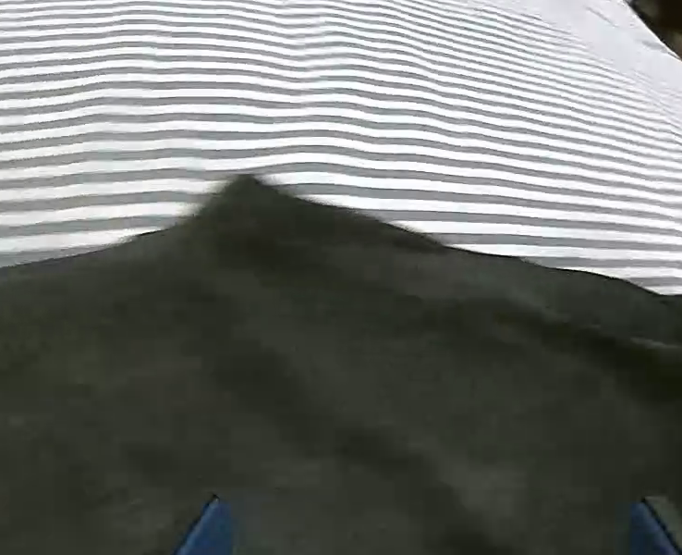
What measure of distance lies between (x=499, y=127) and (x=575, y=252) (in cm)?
13.4

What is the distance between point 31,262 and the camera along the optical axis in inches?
10.37

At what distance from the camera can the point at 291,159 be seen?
1.157ft

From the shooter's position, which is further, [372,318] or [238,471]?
[372,318]

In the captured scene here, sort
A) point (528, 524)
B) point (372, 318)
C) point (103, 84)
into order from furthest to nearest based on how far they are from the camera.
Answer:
point (103, 84) > point (372, 318) > point (528, 524)

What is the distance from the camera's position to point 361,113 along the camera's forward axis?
402 mm

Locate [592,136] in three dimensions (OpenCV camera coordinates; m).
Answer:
(0.235, -0.141, 0.493)

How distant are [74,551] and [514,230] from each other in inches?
12.63

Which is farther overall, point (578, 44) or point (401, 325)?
point (578, 44)

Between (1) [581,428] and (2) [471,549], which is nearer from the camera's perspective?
(2) [471,549]

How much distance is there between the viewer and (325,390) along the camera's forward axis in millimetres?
268

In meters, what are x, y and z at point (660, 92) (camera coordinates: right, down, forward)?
(0.417, -0.262, 0.649)

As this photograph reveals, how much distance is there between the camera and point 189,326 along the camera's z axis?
26.8cm

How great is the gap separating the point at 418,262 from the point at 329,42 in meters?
0.24

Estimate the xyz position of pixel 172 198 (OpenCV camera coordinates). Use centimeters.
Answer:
(-9.6, -4.6, 31.0)

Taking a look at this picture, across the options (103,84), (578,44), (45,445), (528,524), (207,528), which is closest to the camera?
(207,528)

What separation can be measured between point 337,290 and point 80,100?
222mm

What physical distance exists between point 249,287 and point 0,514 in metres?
0.17

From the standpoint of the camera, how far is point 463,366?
11.67 inches

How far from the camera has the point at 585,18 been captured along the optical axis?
0.74 m

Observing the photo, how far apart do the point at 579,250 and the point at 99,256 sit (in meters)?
0.31

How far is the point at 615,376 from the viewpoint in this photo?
0.32 metres

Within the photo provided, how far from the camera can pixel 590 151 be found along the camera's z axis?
0.47m
